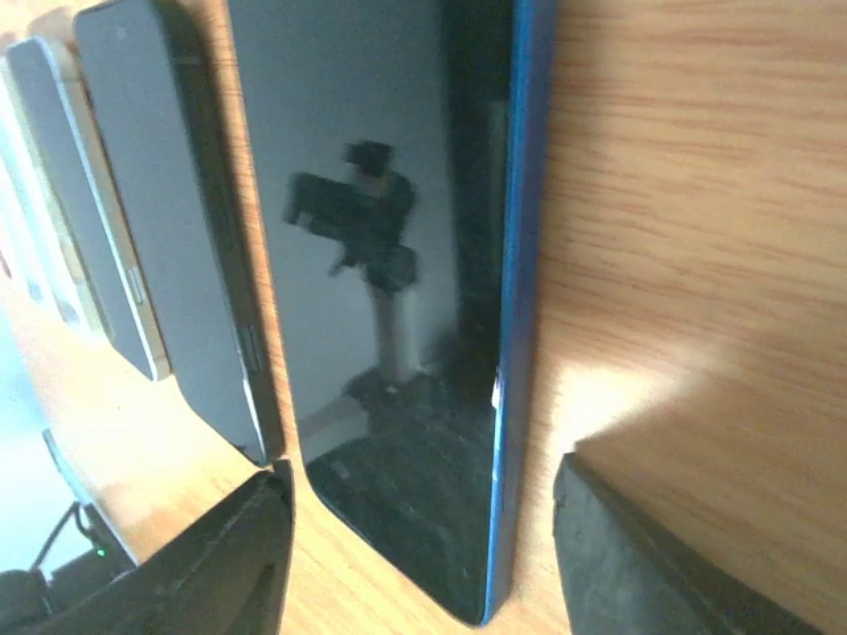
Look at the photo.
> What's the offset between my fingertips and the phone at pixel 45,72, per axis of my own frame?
left 14.1 centimetres, up 7.0 centimetres, forward 13.9 centimetres
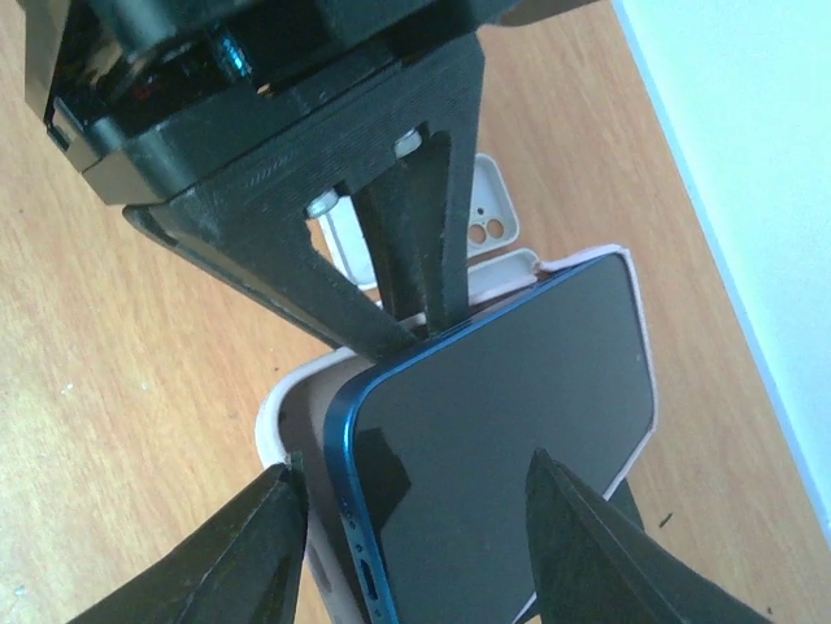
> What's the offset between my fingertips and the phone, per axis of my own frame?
right 0.4 centimetres, up 0.3 centimetres, forward 1.2 centimetres
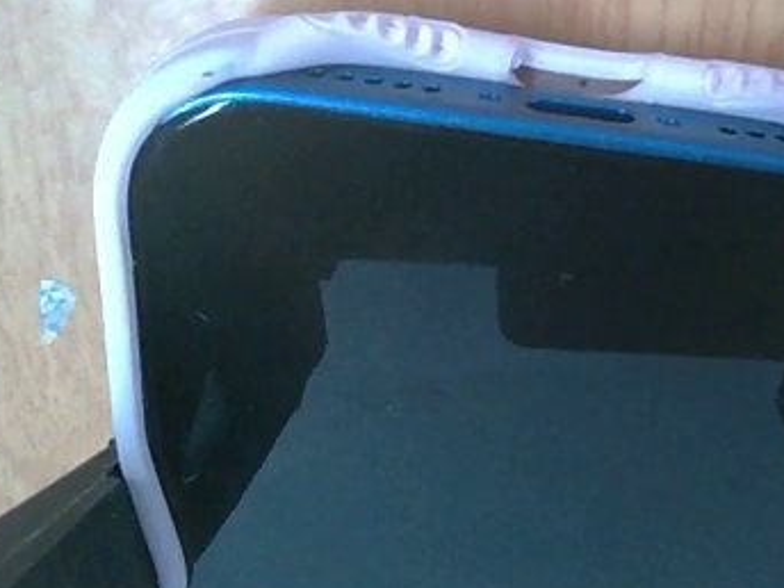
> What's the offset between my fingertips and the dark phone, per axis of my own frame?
right 0.3 centimetres, up 1.8 centimetres, back 0.5 centimetres
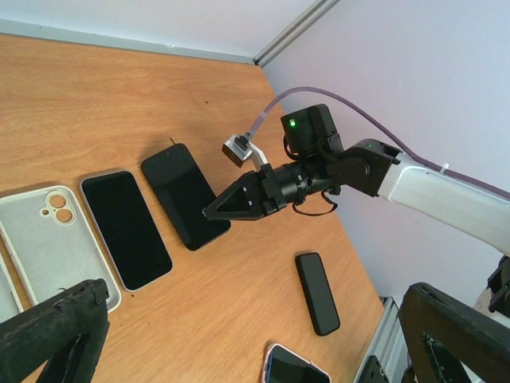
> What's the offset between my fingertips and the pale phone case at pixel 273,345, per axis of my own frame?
right 2.7 centimetres, down 34.4 centimetres, forward 24.9 centimetres
